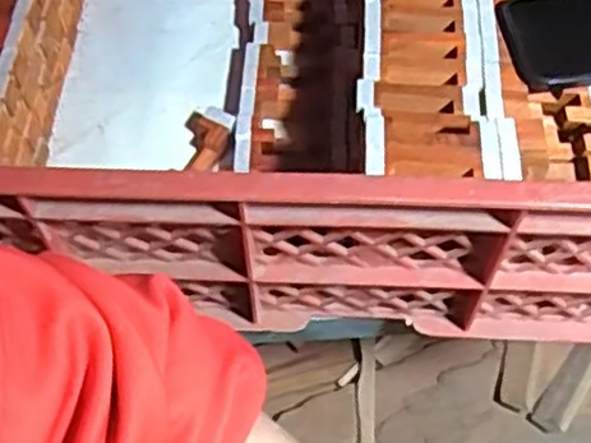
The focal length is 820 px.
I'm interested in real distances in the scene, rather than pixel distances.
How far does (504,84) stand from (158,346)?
0.320 meters

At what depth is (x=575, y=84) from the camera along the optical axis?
0.523 meters

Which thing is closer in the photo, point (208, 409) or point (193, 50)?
point (208, 409)

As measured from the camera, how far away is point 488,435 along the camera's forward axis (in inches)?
45.16

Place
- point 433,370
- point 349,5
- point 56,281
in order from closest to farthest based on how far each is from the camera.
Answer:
point 56,281, point 349,5, point 433,370

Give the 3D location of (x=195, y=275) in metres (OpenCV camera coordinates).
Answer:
(-0.059, 0.031, 0.491)

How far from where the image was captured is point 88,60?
651mm

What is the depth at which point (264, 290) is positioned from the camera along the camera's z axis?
52.6 cm

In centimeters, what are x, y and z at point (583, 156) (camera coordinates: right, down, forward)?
(17.0, -3.9, 47.3)

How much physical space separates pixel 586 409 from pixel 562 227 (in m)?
0.813

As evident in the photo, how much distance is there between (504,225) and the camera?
41.2 cm

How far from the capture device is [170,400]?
0.973 ft

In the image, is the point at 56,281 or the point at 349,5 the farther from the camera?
the point at 349,5

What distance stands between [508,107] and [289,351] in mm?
724

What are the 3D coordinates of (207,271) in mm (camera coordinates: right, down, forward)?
(-51, 29, 487)

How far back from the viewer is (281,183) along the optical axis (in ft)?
1.281

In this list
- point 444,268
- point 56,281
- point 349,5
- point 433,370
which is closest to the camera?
point 56,281

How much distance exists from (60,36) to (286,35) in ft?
0.564

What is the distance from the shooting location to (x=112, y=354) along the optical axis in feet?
0.936

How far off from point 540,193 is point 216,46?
344mm

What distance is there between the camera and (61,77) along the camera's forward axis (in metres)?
0.629

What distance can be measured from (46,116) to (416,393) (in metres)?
0.753

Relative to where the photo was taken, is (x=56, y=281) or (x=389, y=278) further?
(x=389, y=278)
